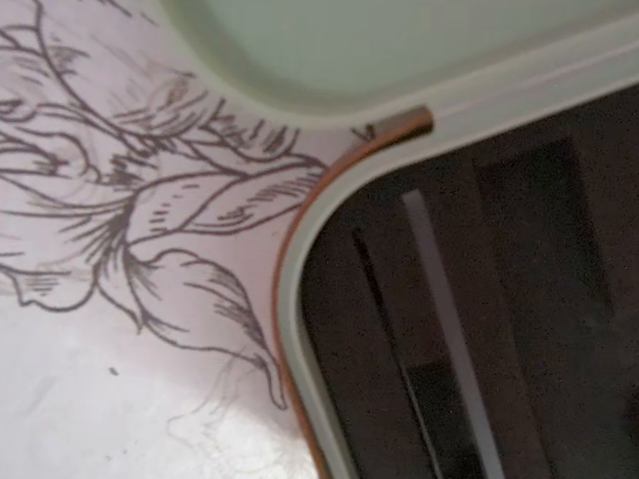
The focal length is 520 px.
What's the camera depth reading for the spot at pixel [430, 358]? I need it in cm. Tell me briefly. Around 8.8 centimeters.
Is the spot at pixel [393, 246] nearer than 6 centimeters to the camera or not? Reply YES or NO. NO
What's the distance from my viewpoint to the spot at pixel [597, 198]? I need it in cm. Tell me briefly. 8.2 centimeters or so.
Camera distance of the spot at pixel [76, 383]? I need it in cm. Answer in a sentence. The spot at pixel [76, 383] sits about 10.6 centimeters away.
